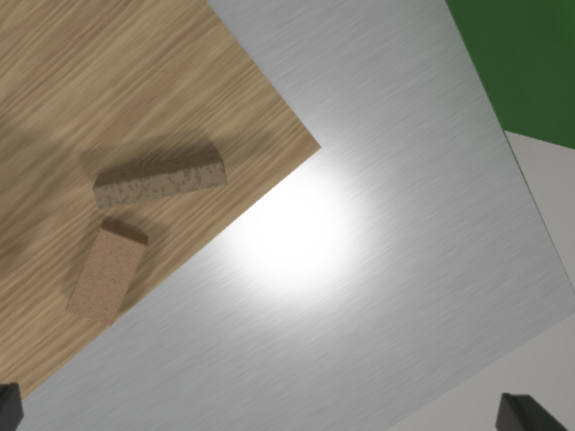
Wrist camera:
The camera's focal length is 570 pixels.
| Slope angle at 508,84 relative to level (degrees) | 90 deg |
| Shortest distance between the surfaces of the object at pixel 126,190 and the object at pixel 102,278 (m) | 0.016 m |
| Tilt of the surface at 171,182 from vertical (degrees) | 90 deg |
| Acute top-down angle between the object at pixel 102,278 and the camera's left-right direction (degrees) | 63 deg |
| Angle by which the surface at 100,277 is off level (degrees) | 0 deg |
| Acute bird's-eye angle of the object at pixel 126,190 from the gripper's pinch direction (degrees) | 11 deg |
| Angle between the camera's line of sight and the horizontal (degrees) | 69 deg |
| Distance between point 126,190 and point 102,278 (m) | 0.065 m |
